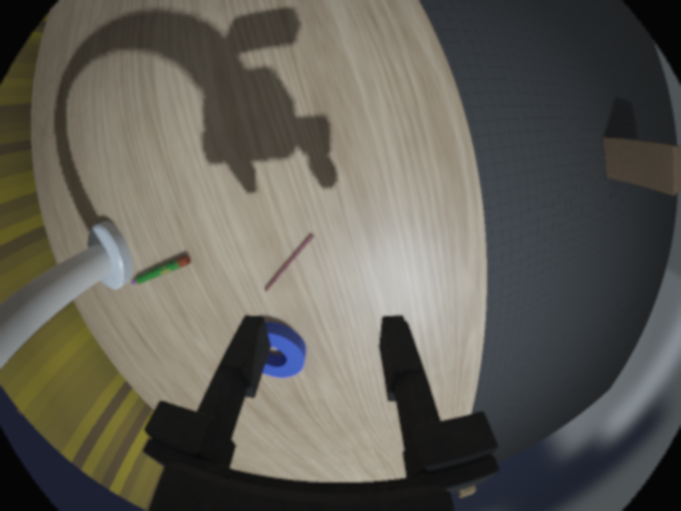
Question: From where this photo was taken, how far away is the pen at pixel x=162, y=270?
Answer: The pen at pixel x=162, y=270 sits about 207 mm away.

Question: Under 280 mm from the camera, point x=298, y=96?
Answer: Yep

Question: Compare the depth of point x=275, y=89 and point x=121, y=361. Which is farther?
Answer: Point x=121, y=361 is the more distant one.

